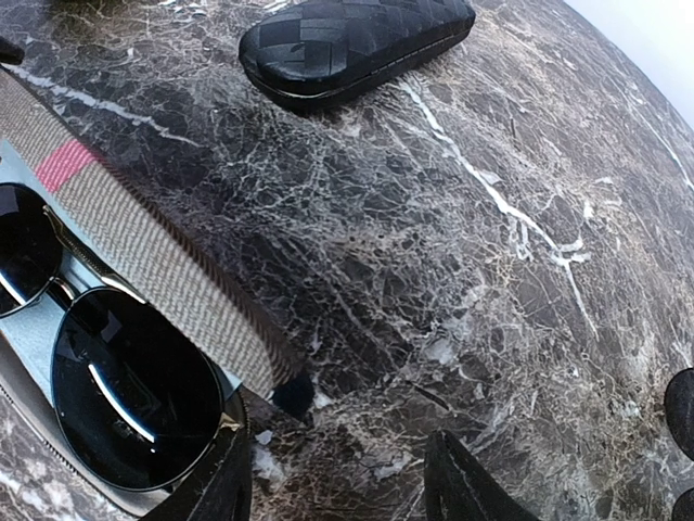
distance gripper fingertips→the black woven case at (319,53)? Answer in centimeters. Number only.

15.0

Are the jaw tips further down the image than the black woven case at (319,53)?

yes

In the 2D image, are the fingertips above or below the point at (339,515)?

above

